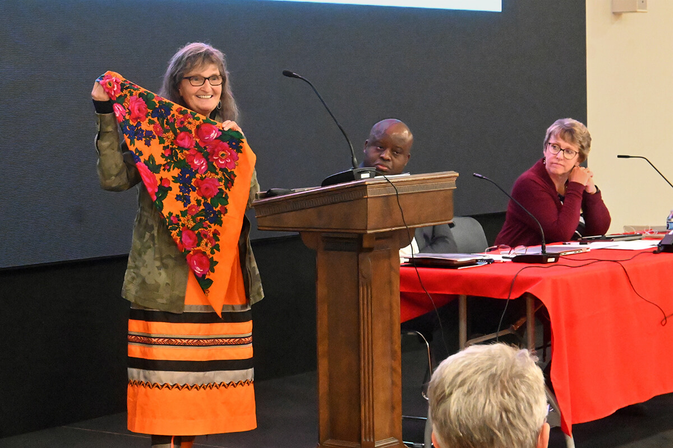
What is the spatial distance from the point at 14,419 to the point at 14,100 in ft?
4.41

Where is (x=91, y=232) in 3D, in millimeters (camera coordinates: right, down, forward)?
(-1090, 39, 6977)

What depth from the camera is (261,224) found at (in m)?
4.86

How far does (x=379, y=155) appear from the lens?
23.7 ft

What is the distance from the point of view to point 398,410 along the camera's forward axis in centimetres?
482

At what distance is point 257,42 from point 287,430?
2237 mm

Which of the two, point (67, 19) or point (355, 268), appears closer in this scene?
point (355, 268)

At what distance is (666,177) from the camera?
1301 cm

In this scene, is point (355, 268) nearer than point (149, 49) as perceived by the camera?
Yes

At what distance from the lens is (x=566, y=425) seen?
16.9 feet

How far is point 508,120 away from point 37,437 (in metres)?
4.97

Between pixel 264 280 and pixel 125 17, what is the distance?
187 cm

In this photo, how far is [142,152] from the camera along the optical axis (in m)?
4.71

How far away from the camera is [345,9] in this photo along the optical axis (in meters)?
8.81

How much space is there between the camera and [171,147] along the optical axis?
4809 millimetres

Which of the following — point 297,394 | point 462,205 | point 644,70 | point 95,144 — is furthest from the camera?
point 644,70

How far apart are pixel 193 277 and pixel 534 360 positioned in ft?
8.39

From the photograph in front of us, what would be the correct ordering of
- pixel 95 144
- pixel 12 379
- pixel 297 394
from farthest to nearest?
pixel 297 394
pixel 12 379
pixel 95 144

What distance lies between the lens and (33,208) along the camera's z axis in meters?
6.64

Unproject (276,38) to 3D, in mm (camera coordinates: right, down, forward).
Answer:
(-315, -970, 8219)

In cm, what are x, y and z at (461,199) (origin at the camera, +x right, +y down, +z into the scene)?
(80, -16, 1000)

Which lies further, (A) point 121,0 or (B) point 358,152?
(B) point 358,152

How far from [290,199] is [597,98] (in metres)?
7.78
